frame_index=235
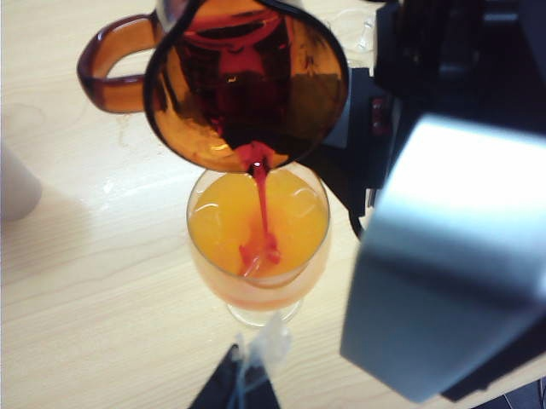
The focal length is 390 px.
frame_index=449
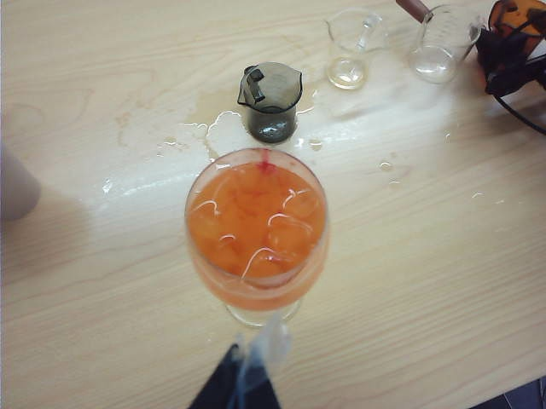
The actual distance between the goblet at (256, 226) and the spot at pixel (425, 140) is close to 29.6 cm.
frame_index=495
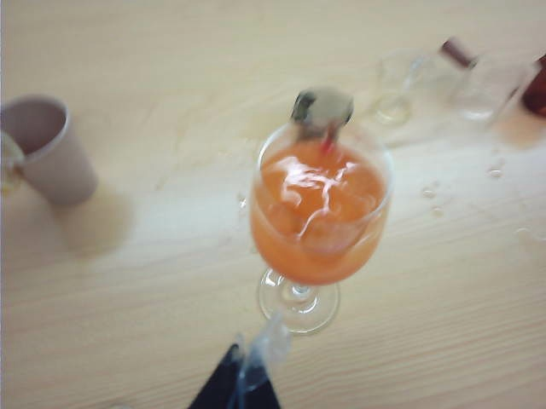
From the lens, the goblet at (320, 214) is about 19.3 cm away.
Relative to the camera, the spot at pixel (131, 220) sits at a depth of 39.1 cm.
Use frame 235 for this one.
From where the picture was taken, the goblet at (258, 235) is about 18.7 cm away.
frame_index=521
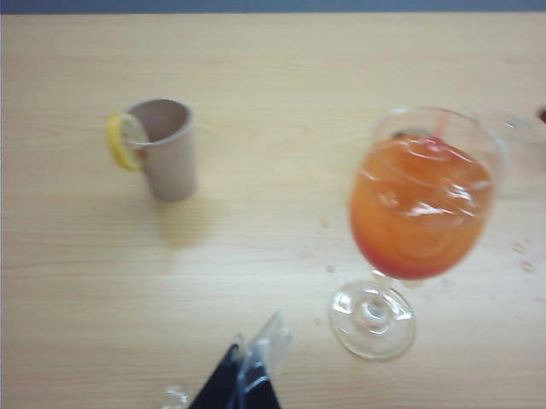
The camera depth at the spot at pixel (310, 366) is 31.9 cm.
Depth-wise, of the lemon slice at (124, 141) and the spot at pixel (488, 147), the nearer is the lemon slice at (124, 141).
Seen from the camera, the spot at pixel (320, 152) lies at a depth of 49.8 cm.
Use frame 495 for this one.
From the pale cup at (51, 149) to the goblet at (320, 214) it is 25.2 cm.
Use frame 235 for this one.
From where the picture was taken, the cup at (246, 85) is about 12.3 cm away.
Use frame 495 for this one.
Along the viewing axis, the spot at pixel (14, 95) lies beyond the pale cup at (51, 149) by 15.3 cm.
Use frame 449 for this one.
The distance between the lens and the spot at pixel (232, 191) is 19.5 cm.
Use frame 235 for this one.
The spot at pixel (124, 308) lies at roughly 34.7 cm from the camera.
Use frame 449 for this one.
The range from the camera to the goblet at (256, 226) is 19.1 cm.
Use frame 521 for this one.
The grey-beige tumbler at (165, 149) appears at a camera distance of 37.4 cm.
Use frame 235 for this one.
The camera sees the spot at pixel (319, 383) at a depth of 32.7 cm.
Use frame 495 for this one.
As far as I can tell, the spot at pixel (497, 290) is 35.9 cm from the camera.
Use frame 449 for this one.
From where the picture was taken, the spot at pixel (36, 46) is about 45.8 cm away.
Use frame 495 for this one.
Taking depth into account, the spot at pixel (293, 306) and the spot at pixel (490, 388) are 17.3 cm apart.
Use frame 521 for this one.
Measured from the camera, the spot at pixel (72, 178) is 46.8 cm away.
